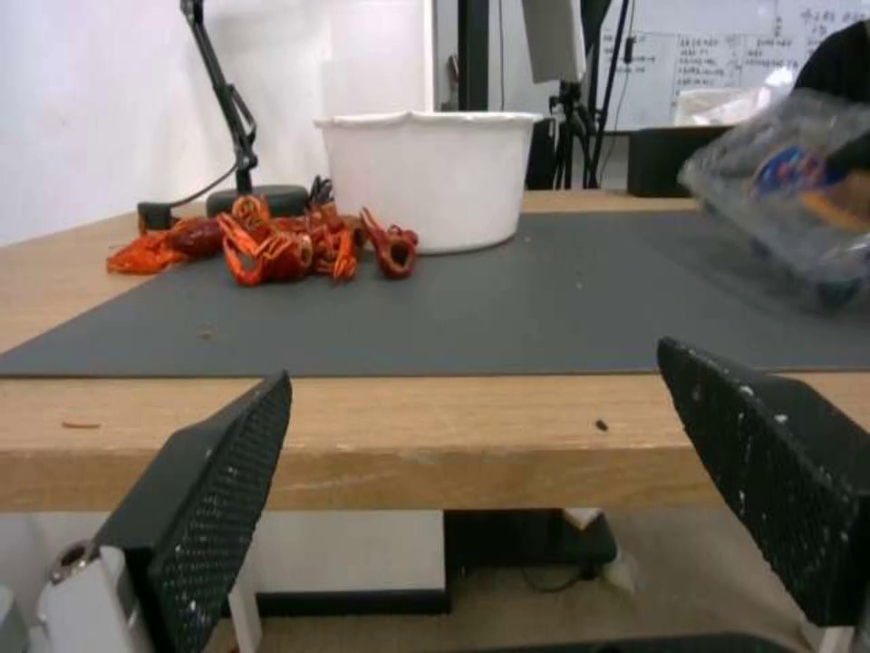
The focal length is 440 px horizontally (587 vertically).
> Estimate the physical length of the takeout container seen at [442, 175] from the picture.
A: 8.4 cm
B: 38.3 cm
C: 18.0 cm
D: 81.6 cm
C
